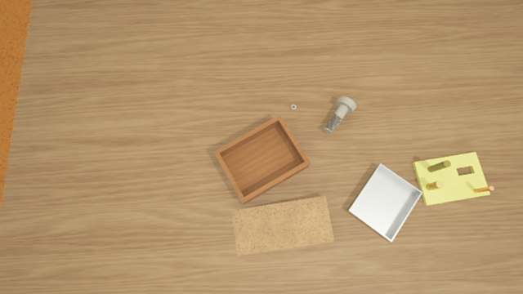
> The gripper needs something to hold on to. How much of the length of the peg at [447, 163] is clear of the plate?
6 cm
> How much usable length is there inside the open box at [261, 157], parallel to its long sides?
13 cm
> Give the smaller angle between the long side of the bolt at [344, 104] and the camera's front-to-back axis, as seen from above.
37 deg
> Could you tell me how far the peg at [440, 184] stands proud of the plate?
4 cm
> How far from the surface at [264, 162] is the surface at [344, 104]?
19 cm
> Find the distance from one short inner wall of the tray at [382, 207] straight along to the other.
11 cm
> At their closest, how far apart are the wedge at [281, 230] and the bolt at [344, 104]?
12 cm
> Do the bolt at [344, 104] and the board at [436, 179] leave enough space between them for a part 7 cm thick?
Yes
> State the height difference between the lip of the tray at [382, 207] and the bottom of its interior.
2 cm
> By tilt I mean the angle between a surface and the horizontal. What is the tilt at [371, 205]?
0 deg
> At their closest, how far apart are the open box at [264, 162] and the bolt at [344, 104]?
6 cm
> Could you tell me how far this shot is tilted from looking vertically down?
14 deg
